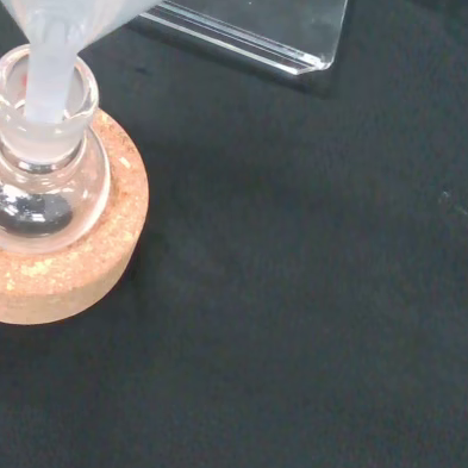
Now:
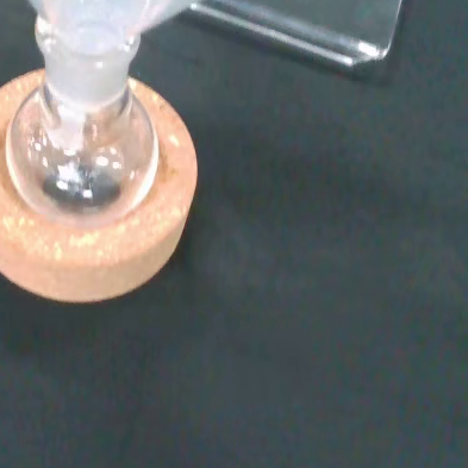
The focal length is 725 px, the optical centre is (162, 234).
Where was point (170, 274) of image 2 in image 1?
[122, 293]
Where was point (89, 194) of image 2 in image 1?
[41, 219]
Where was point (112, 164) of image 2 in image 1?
[63, 189]
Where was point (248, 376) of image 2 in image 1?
[200, 394]
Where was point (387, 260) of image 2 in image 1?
[332, 272]
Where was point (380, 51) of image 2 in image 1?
[324, 62]
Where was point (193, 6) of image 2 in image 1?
[143, 15]
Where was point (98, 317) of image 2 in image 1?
[50, 339]
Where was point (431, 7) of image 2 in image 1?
[373, 15]
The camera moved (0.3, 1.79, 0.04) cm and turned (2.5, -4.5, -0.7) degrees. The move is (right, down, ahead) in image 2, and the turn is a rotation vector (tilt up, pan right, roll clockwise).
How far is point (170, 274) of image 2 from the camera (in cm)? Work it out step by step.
Same point in image 1: (122, 293)
Lens distortion: small
Without the rotation = (122, 293) rotated by (-2.5, 4.5, 0.7) degrees = (178, 325)
Parallax in y = 325 - 274 = 51 px
Pixels from centre = 325 - 234 = 91 px
Depth = (focal length × move down - pixels from centre × move ahead) / parallax = (725 × 1.79 - 91 × 0.04) / 51 = (1297.75 - 3.64) / 51 = 1294.11 / 51 = 25.4 cm
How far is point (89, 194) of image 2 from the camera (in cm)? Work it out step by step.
Same point in image 1: (41, 219)
Lens distortion: small
Without the rotation = (41, 219) rotated by (-2.5, 4.5, 0.7) degrees = (99, 250)
Parallax in y = 250 - 194 = 56 px
Pixels from centre = 250 - 234 = 16 px
Depth = (focal length × move down - pixels from centre × move ahead) / parallax = (725 × 1.79 - 16 × 0.04) / 56 = (1297.75 - 0.64) / 56 = 1297.11 / 56 = 23.2 cm
